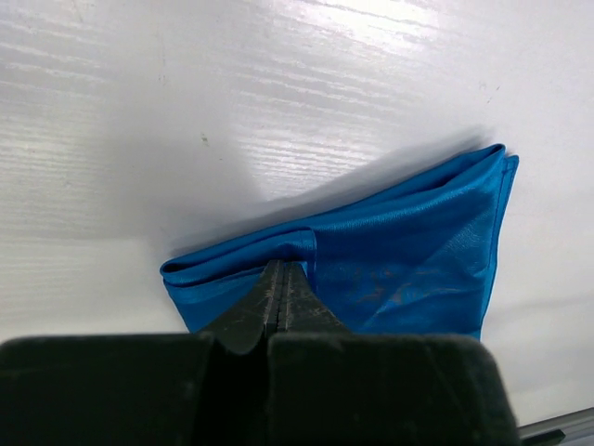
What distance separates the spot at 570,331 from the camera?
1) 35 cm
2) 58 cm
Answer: 1)
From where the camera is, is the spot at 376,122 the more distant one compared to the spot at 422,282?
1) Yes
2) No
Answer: 2)
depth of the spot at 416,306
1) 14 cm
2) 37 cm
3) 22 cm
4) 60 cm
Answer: 3)
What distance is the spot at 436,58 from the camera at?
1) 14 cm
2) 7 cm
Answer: 1)
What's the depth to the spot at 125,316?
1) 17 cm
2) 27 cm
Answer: 1)
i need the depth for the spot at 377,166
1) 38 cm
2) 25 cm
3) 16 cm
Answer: 3)
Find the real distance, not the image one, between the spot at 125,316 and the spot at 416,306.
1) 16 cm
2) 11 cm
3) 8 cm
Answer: 1)
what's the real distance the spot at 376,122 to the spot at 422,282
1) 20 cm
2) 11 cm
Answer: 2)
